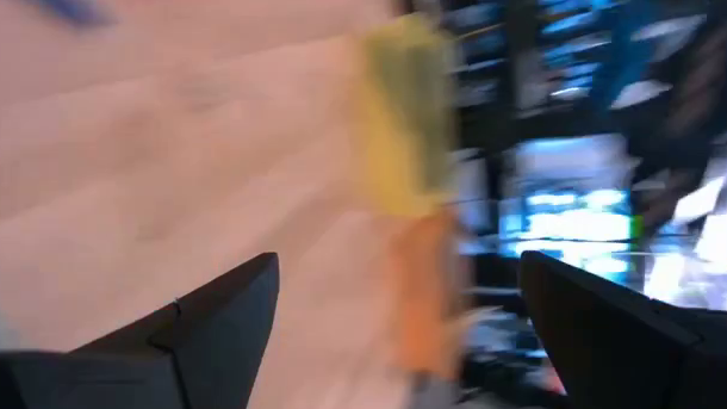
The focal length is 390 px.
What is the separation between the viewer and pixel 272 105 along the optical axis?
1.088 ft

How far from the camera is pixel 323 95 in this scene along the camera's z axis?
0.40 m

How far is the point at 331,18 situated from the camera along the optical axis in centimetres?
41.4

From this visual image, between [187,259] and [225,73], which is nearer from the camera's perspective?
[187,259]

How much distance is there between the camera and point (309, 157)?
14.93 inches

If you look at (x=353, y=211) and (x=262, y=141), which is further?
(x=353, y=211)

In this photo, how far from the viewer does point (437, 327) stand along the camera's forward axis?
2.256ft

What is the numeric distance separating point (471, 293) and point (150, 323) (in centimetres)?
83.8

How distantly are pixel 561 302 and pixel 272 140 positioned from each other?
0.28m

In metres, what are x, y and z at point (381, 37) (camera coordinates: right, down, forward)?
(0.023, -0.211, 0.485)

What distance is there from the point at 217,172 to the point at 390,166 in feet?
0.93

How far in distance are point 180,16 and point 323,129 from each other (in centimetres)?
17.7

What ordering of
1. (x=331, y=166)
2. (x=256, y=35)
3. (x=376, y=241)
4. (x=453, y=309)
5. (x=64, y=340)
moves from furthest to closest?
1. (x=453, y=309)
2. (x=376, y=241)
3. (x=331, y=166)
4. (x=256, y=35)
5. (x=64, y=340)

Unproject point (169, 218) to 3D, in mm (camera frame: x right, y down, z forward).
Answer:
(-123, 9, 246)

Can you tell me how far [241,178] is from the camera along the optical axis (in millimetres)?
300

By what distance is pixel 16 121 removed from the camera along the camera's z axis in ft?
0.58

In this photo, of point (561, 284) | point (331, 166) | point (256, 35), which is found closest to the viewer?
point (561, 284)

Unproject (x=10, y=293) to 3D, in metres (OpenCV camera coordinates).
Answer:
(-0.161, 0.041, 0.175)

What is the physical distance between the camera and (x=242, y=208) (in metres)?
0.30

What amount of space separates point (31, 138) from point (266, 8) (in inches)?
8.21

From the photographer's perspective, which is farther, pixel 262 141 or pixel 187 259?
pixel 262 141

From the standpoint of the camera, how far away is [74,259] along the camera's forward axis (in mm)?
197

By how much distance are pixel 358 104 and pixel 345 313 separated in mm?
248
